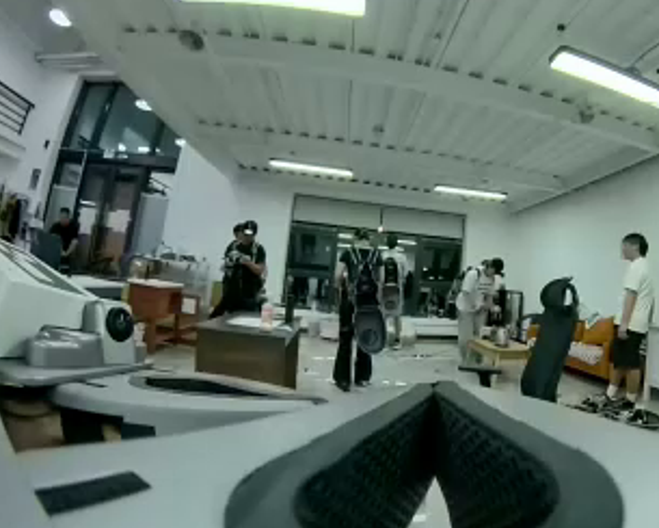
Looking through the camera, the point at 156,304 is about 370.7cm away.
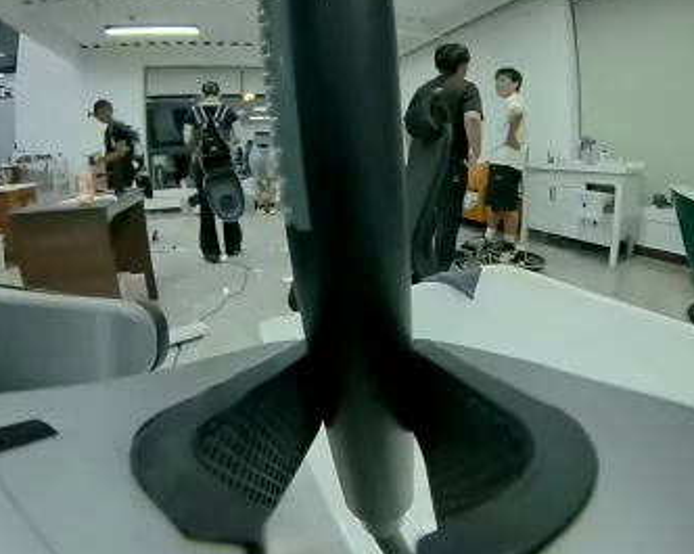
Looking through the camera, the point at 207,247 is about 281.3cm away.
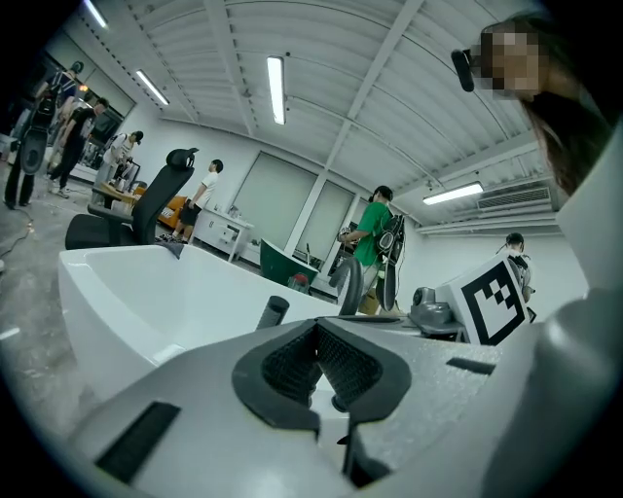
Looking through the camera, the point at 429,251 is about 330.6cm away.
